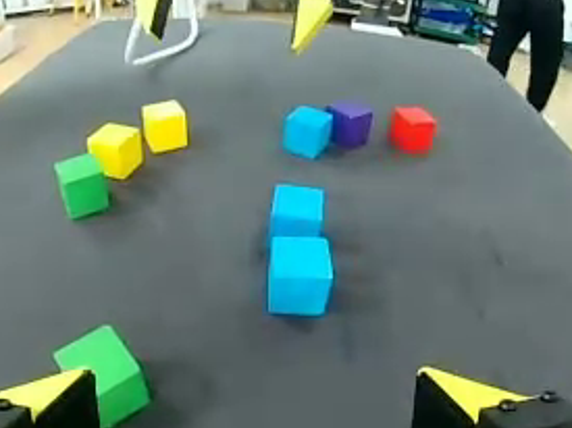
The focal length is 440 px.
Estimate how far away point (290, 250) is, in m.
0.228
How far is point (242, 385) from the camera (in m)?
0.197
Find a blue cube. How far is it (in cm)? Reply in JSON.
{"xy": [302, 277], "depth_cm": 21.5}
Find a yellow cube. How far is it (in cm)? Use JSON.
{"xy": [117, 144], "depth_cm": 30.3}
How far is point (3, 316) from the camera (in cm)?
21.1
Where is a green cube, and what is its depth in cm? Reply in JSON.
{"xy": [121, 387], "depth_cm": 16.3}
